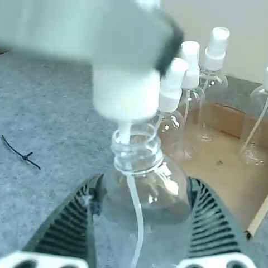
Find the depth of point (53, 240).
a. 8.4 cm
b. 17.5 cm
a

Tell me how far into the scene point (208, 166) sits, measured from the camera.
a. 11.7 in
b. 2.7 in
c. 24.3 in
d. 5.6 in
a

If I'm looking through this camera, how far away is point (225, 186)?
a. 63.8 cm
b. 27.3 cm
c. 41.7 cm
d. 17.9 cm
b

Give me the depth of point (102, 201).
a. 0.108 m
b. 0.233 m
a

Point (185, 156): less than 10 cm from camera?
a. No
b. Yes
a

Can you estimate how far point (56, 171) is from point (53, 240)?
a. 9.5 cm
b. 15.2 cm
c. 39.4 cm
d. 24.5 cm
d

